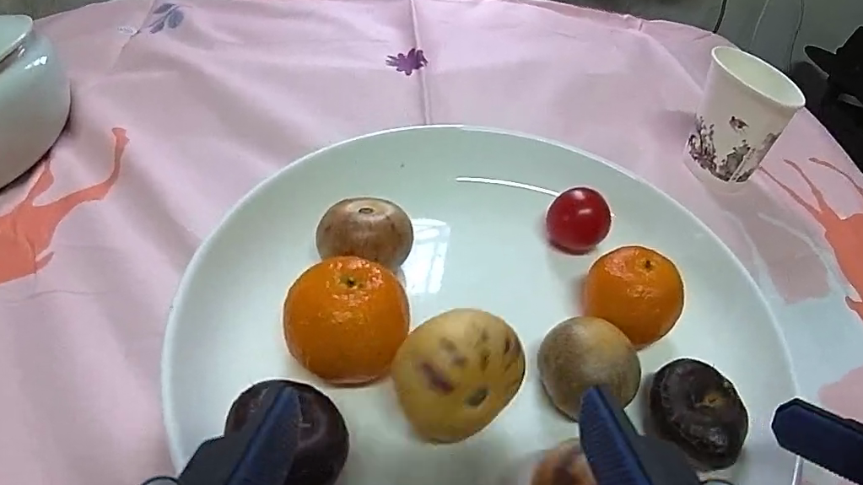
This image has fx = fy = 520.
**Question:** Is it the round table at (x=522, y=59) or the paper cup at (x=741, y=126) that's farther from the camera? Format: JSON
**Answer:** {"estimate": "round table"}

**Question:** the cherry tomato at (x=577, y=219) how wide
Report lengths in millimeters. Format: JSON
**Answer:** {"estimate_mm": 34}

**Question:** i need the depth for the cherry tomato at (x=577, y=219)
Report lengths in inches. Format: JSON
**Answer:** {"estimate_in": 9.5}

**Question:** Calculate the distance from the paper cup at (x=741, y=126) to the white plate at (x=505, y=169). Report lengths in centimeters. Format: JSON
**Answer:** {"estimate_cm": 16.2}

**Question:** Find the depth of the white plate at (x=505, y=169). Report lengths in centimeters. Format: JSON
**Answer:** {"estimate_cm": 27.0}

